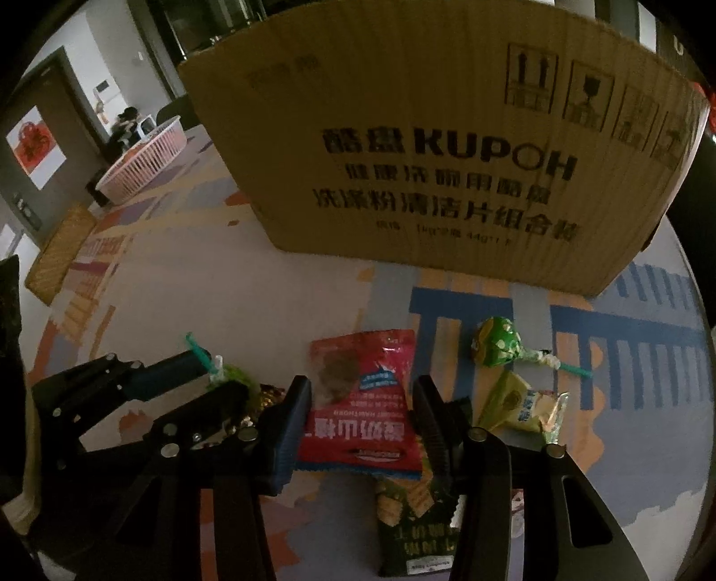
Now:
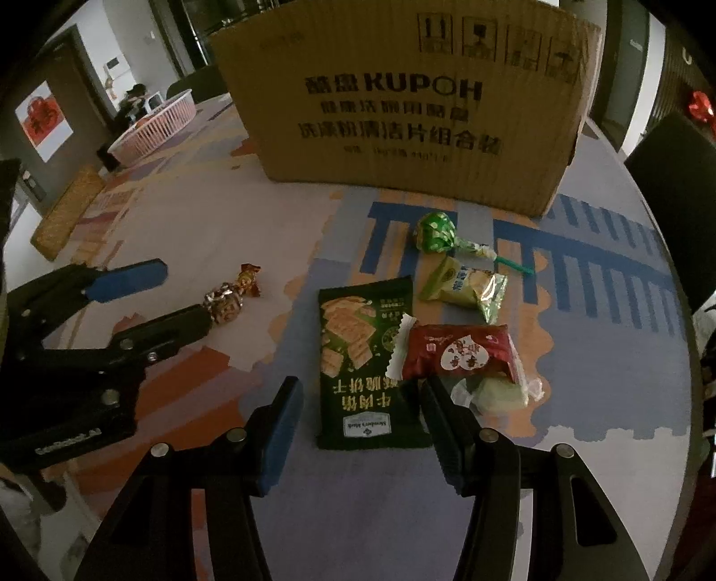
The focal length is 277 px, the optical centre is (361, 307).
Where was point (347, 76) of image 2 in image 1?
[387, 131]
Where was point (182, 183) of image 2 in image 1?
[174, 239]
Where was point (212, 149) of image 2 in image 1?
[205, 193]
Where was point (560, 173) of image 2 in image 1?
[631, 257]
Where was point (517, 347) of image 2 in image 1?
hidden
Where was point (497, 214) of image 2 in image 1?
[554, 298]
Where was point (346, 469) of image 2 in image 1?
out of view
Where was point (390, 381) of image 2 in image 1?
[454, 529]
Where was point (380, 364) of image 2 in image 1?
[443, 511]
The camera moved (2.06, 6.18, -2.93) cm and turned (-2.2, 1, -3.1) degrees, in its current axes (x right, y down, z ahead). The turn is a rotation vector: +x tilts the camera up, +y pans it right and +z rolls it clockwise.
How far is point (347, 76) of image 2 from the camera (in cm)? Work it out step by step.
In image 1: (387, 131)
Lens distortion: too large to triangulate
Depth by eye: about 11.7 cm
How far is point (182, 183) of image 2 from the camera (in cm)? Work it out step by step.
In image 1: (174, 239)
Lens distortion: too large to triangulate
Depth by eye: about 27.4 cm
